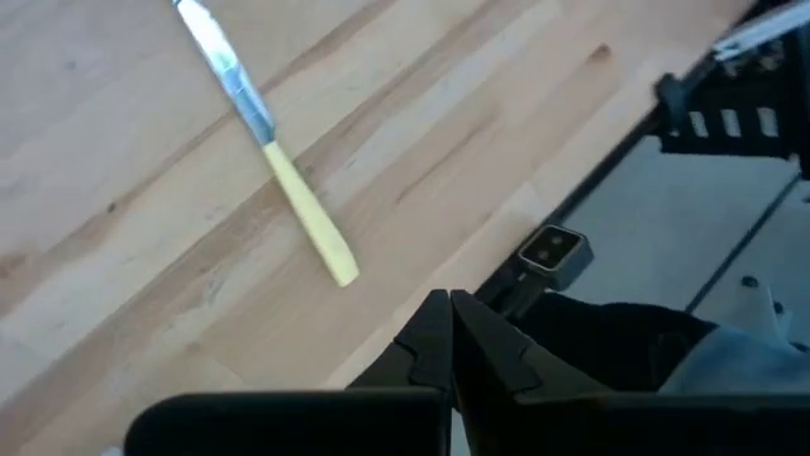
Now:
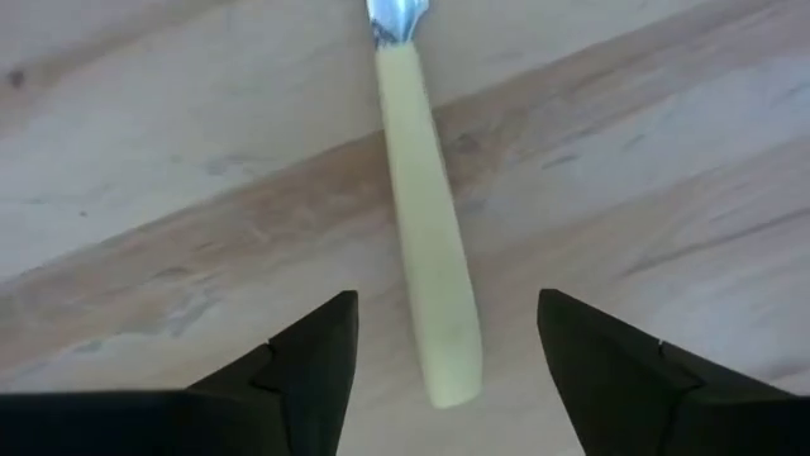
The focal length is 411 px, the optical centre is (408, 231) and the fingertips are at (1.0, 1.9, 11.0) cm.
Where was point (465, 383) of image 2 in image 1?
[350, 270]
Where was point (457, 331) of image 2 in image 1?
[336, 245]
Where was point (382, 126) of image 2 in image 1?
[274, 174]
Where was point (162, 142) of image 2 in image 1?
[182, 212]
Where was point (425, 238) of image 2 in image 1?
[308, 211]
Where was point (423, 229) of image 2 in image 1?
[306, 208]
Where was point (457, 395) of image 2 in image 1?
[349, 277]
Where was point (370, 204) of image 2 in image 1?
[280, 208]
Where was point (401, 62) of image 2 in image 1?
[273, 149]
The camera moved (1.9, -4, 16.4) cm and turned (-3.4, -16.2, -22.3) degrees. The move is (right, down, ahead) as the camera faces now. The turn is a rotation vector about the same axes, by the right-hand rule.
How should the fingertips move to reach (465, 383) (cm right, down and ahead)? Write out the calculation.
Match in image 1: (350, 270)
Lens distortion: small
With the camera's turn undone = (350, 270) rotated by (3.4, 16.2, 22.3) degrees = (458, 244)
Shift in y = 244 - 383 = -139 px
Pixels from centre = 244 - 231 = 13 px
Depth = (focal length * move down - pixels from centre * move ahead) / shift = (411 * (-4) - 13 * 16.4) / (-139) = (-1644 - 213.2) / (-139) = -1857.2 / (-139) = 13.4 cm
Right of the camera = (x - centre x) * depth / focal length = (465 - 408) * 13.4 / 411 = 1.9 cm
Down from the camera = (y - centre y) * depth / focal length = (383 - 231) * 13.4 / 411 = 5.0 cm
Offset = (right, down, depth) - fingertips = (1.9, 5.0, 13.4) - (1.0, 1.9, 11.0) = (0.9, 3.1, 2.4) cm
Between the fingers? no
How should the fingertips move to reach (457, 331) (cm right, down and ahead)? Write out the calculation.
Match in image 1: (336, 245)
Lens distortion: small
With the camera's turn undone = (336, 245) rotated by (3.4, 16.2, 22.3) degrees = (455, 215)
Shift in y = 215 - 331 = -116 px
Pixels from centre = 215 - 231 = -16 px
Depth = (focal length * move down - pixels from centre * move ahead) / shift = (411 * (-4) - (-16) * 16.4) / (-116) = (-1644 - (-262.4)) / (-116) = -1381.6 / (-116) = 11.9 cm
Right of the camera = (x - centre x) * depth / focal length = (457 - 408) * 11.9 / 411 = 1.4 cm
Down from the camera = (y - centre y) * depth / focal length = (331 - 231) * 11.9 / 411 = 2.9 cm
Offset = (right, down, depth) - fingertips = (1.4, 2.9, 11.9) - (1.0, 1.9, 11.0) = (0.4, 1.0, 0.9) cm
Between the fingers? maybe
